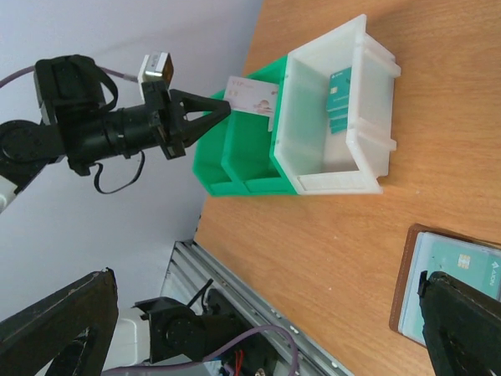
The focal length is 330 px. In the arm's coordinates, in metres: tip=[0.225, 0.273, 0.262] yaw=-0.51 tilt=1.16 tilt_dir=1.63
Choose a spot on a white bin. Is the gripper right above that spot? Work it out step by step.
White bin: pixel (322, 162)
Spot straight below the gripper: right of the image
Gap right in the image: about -0.186 m
Gap up in the image: about 0.187 m
Image right, in the arm's axes = (cos(yaw), sin(yaw)) = (cos(-0.51), sin(-0.51)) = (0.873, -0.488)
Image up, in the arm's axes = (-sin(yaw), cos(yaw)) = (0.488, 0.873)
Move = gap right * image right + gap up * image up = -0.186 * (0.873, -0.488) + 0.187 * (0.488, 0.873) = (-0.071, 0.254) m
New position = tip + move = (0.225, 0.273) + (-0.071, 0.254) = (0.154, 0.527) m
Length of the move = sqrt((-0.071)^2 + 0.254^2) = 0.264 m
Lined up (within 0.02 m)? 0.264 >= 0.02, so no
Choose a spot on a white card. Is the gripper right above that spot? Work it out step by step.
White card: pixel (249, 95)
Spot straight below the gripper: right of the image
Gap right in the image: about -0.224 m
Gap up in the image: about 0.276 m
Image right, in the arm's axes = (cos(yaw), sin(yaw)) = (cos(-0.51), sin(-0.51)) = (0.873, -0.488)
Image up, in the arm's axes = (-sin(yaw), cos(yaw)) = (0.488, 0.873)
Move = gap right * image right + gap up * image up = -0.224 * (0.873, -0.488) + 0.276 * (0.488, 0.873) = (-0.061, 0.350) m
New position = tip + move = (0.225, 0.273) + (-0.061, 0.350) = (0.164, 0.623) m
Length of the move = sqrt((-0.061)^2 + 0.350^2) = 0.355 m
Lined up (within 0.02 m)? 0.355 >= 0.02, so no
